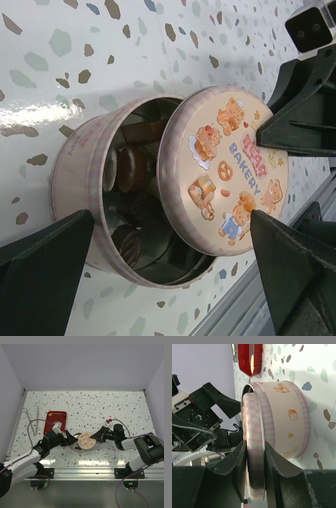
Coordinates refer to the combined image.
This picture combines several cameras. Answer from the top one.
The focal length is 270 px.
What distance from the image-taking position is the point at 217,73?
1.142 feet

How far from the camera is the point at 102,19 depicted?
234 mm

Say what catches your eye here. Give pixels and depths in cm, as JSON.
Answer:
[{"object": "round tin", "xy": [72, 189], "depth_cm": 16.5}, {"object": "chocolate", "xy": [131, 168], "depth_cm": 20.5}, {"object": "bakery-print lid", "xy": [226, 171], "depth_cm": 18.6}]

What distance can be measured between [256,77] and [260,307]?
1.123ft

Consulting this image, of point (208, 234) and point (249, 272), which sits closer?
point (208, 234)

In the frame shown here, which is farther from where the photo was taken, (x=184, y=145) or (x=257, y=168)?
(x=257, y=168)

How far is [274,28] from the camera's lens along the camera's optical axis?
0.483m

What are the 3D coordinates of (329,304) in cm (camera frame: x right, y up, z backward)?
(4.2, -3.5, -6.7)

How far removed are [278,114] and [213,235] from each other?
0.114m

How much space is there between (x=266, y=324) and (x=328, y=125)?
300 millimetres

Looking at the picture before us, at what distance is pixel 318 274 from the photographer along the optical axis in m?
0.073

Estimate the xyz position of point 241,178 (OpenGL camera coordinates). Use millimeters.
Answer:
(53, -7, -194)

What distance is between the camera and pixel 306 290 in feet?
0.260

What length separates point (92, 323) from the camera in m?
0.208

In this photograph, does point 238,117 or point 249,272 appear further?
point 249,272

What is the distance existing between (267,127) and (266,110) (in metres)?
0.019

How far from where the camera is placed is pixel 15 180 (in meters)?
0.180

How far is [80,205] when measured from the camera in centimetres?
15.7
